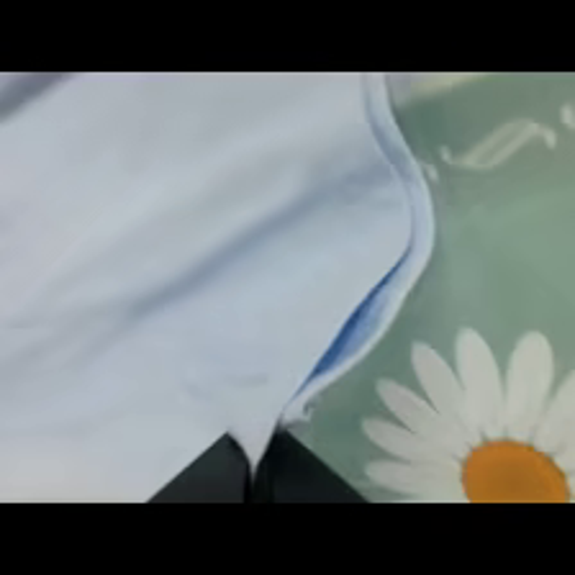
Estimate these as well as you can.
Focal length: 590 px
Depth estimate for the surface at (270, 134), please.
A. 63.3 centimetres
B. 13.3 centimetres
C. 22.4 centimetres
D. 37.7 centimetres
C.
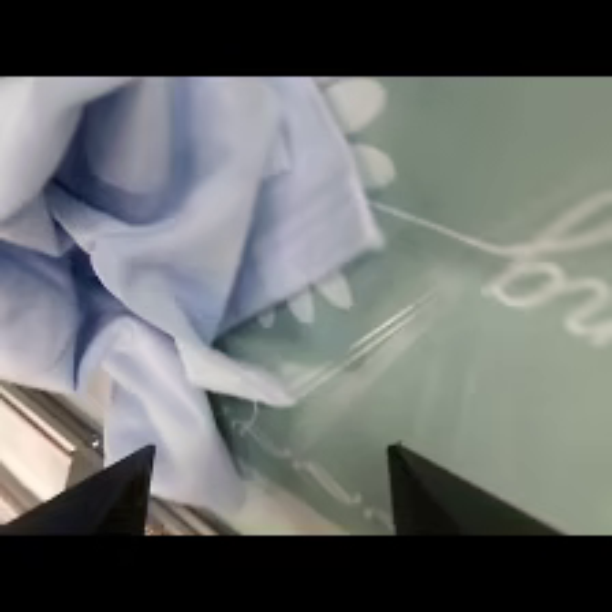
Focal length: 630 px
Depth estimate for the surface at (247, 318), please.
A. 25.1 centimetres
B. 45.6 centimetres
A.
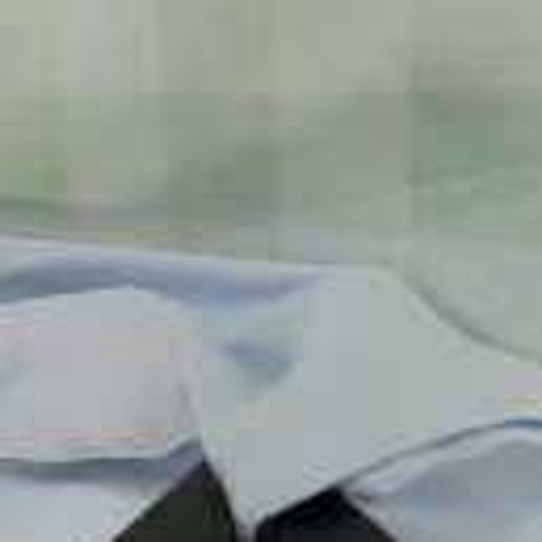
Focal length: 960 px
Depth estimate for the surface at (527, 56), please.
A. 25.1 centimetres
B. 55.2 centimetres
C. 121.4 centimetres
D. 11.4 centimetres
A.
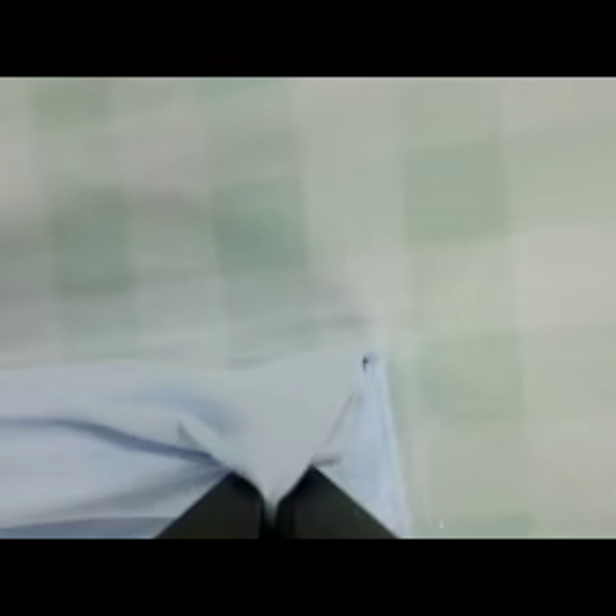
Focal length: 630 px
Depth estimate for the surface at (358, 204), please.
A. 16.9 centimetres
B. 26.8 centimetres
B.
